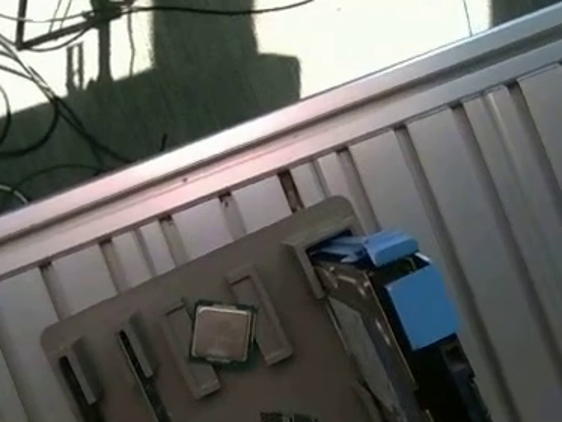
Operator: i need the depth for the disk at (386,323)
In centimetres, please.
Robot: 22.4 cm.
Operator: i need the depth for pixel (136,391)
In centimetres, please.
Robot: 35.6 cm.
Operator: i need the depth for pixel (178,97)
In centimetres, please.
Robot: 121.9 cm.
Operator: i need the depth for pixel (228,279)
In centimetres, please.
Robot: 35.7 cm.
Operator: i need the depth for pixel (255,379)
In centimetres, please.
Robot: 36.4 cm.
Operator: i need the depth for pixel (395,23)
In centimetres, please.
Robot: 126.3 cm.
